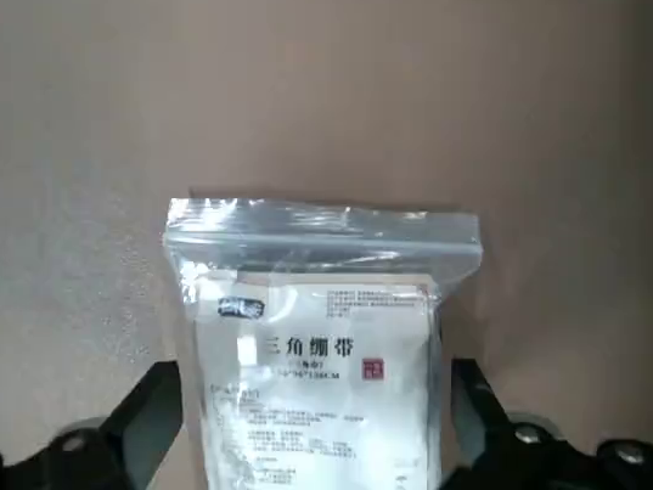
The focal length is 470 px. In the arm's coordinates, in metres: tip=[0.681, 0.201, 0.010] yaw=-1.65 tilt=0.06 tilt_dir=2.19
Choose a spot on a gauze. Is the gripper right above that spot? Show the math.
Gauze: pixel (321, 358)
Going straight down, the gripper lands at: (319, 365)
Gap right in the picture ≈ 0.002 m
Gap up in the picture ≈ 0.012 m
Picture right, in the arm's axes = (cos(yaw), sin(yaw)) = (cos(-1.65), sin(-1.65)) = (-0.079, -0.997)
Picture up, in the arm's axes = (-sin(yaw), cos(yaw)) = (0.997, -0.079)
Move = gap right × picture right + gap up × picture up = 0.002 × (-0.079, -0.997) + 0.012 × (0.997, -0.079) = (0.012, -0.003) m
Goal = tip + move = (0.681, 0.201) + (0.012, -0.003) = (0.693, 0.198) m
Distance to move = √(0.012² + (-0.003)²) = 0.012 m
Lined up (within 0.02 m)? 0.012 < 0.02, so yes
